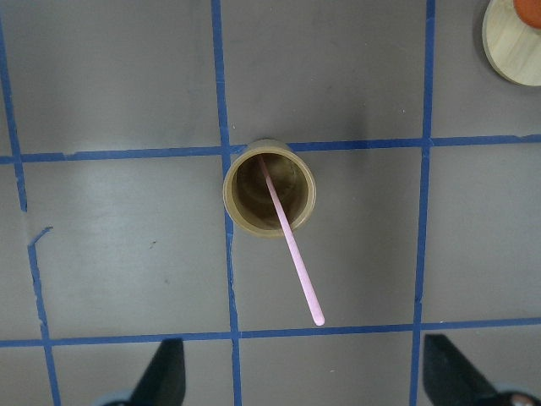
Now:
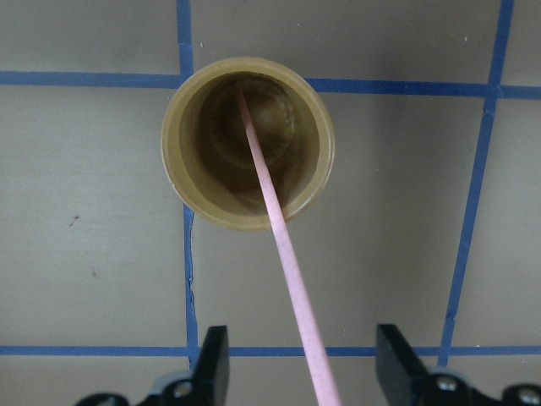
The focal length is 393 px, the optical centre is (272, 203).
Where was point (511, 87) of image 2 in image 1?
[439, 139]
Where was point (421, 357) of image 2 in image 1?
[400, 332]
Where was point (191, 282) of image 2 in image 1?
[232, 283]
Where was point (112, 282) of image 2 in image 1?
[178, 286]
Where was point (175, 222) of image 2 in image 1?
[220, 242]
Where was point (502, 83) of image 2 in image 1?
[432, 136]
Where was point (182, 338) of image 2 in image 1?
[226, 325]
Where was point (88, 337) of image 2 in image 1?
[161, 328]
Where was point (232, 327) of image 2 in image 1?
[262, 315]
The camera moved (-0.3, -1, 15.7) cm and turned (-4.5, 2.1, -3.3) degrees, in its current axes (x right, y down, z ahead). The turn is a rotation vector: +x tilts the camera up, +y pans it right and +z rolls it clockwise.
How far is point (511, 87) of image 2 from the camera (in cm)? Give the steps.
Same point in image 1: (439, 139)
Lens distortion: small
Corrected for the turn = (439, 139) rotated by (4.5, -2.1, 3.3) degrees = (429, 117)
Disparity in x = 429 − 511 = -82 px
Pixels from centre = 429 − 272 = 157 px
Depth = (focal length × move right − pixels from centre × move ahead) ÷ disparity = (393 × (-0.3) − 157 × 15.7) ÷ (-82) = (-117.9 − 2464.9) ÷ (-82) = -2582.8 ÷ (-82) = 31.5 cm
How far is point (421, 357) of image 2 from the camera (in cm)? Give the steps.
Same point in image 1: (400, 332)
Lens distortion: small
Corrected for the turn = (400, 332) rotated by (4.5, -2.1, 3.3) degrees = (375, 304)
Disparity in y = 304 − 357 = -53 px
Pixels from centre = 304 − 203 = 101 px
Depth = (focal length × move down − pixels from centre × move ahead) ÷ disparity = (393 × (-1) − 101 × 15.7) ÷ (-53) = (-393 − 1585.7) ÷ (-53) = -1978.7 ÷ (-53) = 37.3 cm
